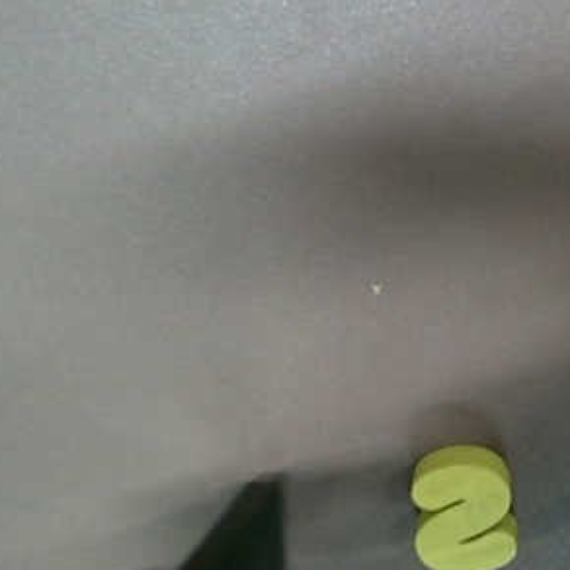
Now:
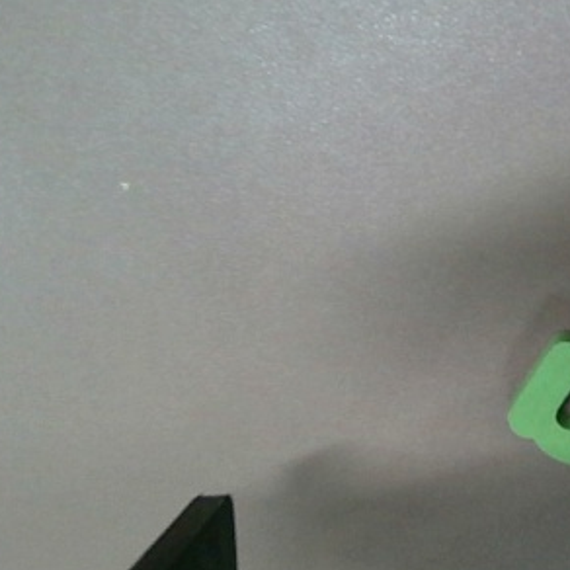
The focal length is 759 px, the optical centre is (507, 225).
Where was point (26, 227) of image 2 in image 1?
[244, 335]
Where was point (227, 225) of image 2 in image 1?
[497, 341]
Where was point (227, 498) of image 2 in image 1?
on the gripper
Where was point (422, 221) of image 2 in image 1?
out of view
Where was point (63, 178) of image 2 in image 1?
[297, 280]
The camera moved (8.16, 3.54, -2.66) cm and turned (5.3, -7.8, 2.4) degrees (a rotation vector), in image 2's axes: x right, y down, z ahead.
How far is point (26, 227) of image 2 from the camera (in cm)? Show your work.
In image 1: (244, 335)
Lens distortion: too large to triangulate
Depth by eye ≈ 17.2 cm
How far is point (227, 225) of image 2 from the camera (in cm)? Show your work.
In image 1: (497, 341)
Lens distortion: small
Corrected for the turn = (497, 341) rotated by (-5.3, 7.8, -2.4) degrees = (608, 414)
Parallax in x = 608 - 227 = 381 px
Pixels from centre = 608 - 507 = 101 px
Depth = (focal length * move right - pixels from centre * move ahead) / parallax = (759 * 8.16 - 101 * (-2.66)) / 381 = (6193.44 - (-268.66)) / 381 = 6462.1 / 381 = 17.0 cm
